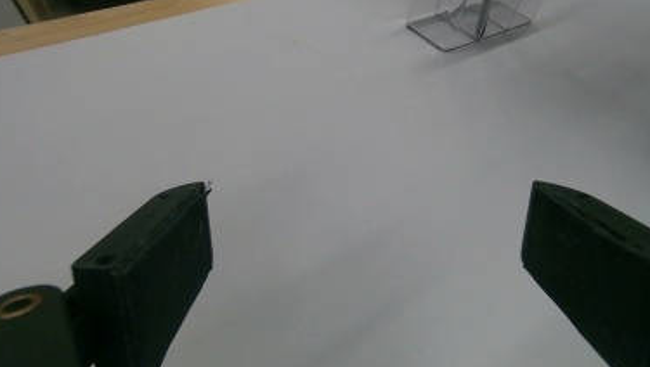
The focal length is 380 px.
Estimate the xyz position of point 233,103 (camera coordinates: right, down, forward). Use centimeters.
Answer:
(-6.9, -6.1, 28.5)

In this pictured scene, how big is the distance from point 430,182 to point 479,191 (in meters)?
0.030

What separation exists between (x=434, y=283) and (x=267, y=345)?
8.9 cm

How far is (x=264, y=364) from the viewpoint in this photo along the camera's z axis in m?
0.169

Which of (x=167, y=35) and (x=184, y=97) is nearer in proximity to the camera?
(x=184, y=97)

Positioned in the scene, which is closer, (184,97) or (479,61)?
(184,97)

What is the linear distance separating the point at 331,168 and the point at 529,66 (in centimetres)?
21.7

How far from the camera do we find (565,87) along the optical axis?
12.22 inches

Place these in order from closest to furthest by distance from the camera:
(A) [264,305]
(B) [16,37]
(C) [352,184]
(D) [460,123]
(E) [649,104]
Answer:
(A) [264,305] → (C) [352,184] → (D) [460,123] → (E) [649,104] → (B) [16,37]

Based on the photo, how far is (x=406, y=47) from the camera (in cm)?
34.1

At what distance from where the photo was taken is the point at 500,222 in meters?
0.221

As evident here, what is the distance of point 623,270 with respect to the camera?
6.7 centimetres

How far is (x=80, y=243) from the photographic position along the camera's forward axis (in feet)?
0.672

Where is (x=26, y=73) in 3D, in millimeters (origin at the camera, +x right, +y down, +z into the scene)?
(-239, -88, 300)

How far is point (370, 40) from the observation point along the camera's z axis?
347 mm

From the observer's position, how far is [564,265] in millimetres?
81

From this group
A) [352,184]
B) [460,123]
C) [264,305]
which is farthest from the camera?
[460,123]

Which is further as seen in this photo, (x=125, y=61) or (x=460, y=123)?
(x=125, y=61)

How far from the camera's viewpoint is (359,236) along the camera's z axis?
0.697 ft

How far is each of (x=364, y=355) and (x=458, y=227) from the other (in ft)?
0.302

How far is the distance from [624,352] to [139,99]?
305 millimetres

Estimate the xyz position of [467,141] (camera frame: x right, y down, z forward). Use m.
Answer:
(0.101, -0.030, 0.265)

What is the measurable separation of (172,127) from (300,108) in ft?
0.303
